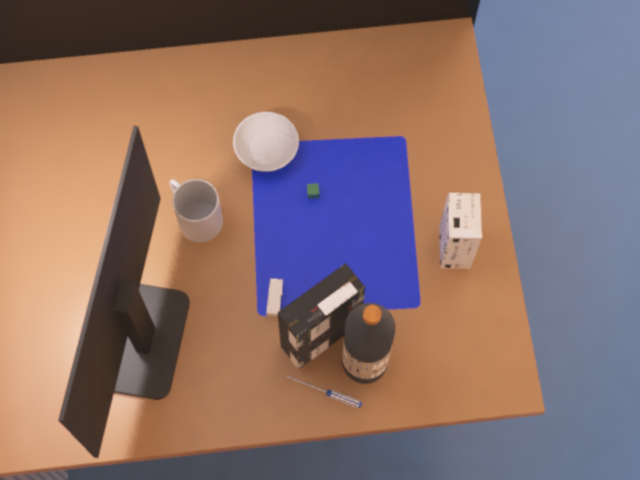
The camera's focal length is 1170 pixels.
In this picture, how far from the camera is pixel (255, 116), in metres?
Approx. 2.39 m

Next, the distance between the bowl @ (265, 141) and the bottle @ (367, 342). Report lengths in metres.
Approx. 0.59 m

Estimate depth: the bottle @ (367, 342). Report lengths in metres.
Approx. 2.00 m

